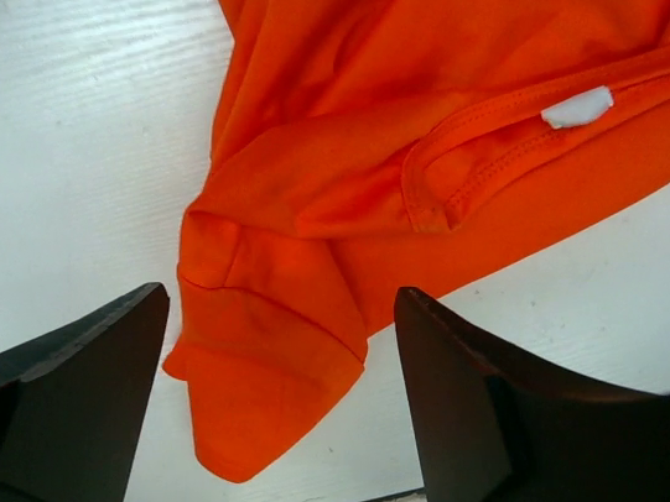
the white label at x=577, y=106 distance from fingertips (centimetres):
17
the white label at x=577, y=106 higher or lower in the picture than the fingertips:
higher
